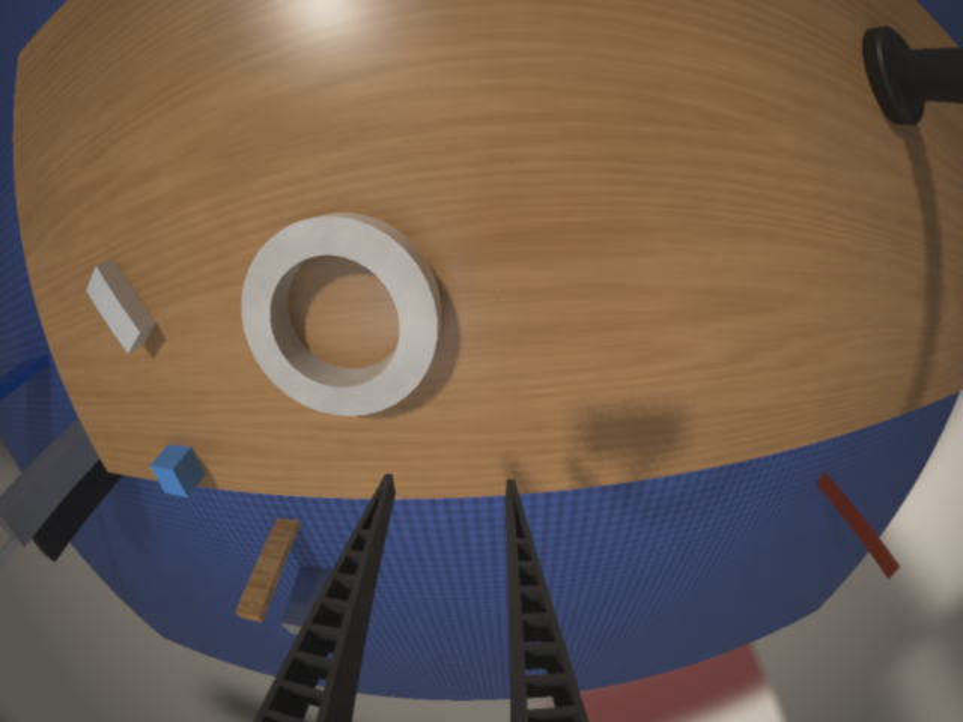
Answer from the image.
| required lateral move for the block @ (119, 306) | left |
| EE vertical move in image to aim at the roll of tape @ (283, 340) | up |
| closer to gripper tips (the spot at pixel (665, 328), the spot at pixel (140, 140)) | the spot at pixel (665, 328) |
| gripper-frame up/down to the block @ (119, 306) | up by 4.7 centimeters |
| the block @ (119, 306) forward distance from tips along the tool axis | 8.5 centimeters |
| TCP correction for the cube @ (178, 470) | left by 24.3 centimeters and down by 9.4 centimeters |
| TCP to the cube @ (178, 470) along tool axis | 7.5 centimeters |
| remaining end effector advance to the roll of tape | 9.3 centimeters |
